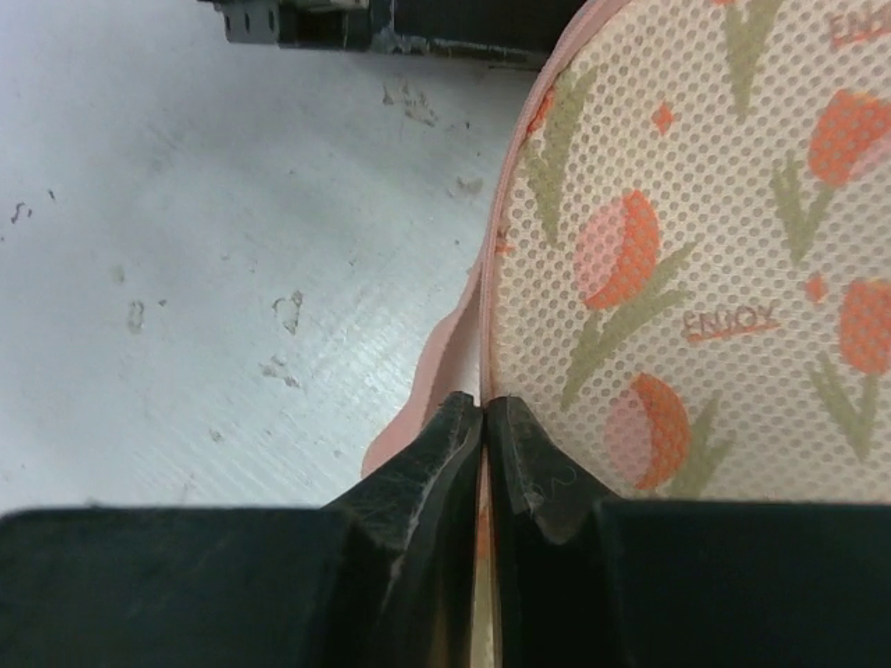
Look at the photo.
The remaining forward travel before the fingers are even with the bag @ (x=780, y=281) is 0.8 in.
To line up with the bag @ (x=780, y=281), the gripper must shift right.
